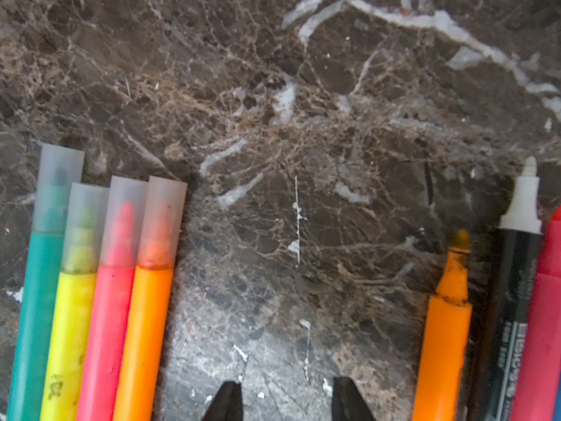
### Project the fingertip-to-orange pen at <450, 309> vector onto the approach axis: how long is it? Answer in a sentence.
Along where the gripper points, the separation between its tips and the orange pen at <450, 309> is 0.032 m.

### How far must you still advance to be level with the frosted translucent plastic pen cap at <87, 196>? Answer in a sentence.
Along where the gripper points, the separation between its tips and the frosted translucent plastic pen cap at <87, 196> is 0.060 m.

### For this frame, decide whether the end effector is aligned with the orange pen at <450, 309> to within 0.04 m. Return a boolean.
False

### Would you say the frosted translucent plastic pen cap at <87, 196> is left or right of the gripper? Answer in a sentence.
With the gripper as reference, the frosted translucent plastic pen cap at <87, 196> sits to the left.

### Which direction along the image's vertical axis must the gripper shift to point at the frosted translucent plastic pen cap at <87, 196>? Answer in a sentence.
To face the frosted translucent plastic pen cap at <87, 196> head-on, the arm should shift in its camera frame up.

